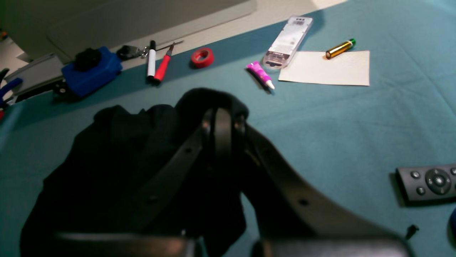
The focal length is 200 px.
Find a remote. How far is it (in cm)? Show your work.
Position in the image: (428, 181)
Endpoints: (426, 166), (428, 200)
Size in the image = √((428 - 426)² + (200 - 166)²) = 34 px
True size ≈ 3.9 cm
Depth = focal length · true size / size in the image = 200 · 3.9 / 34 = 22.9 cm
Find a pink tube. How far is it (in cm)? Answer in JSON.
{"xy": [254, 66], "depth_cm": 37.3}
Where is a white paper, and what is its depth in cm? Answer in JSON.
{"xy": [344, 70], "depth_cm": 33.7}
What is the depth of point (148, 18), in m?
0.507
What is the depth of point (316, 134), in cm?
28.4
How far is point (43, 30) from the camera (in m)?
0.480
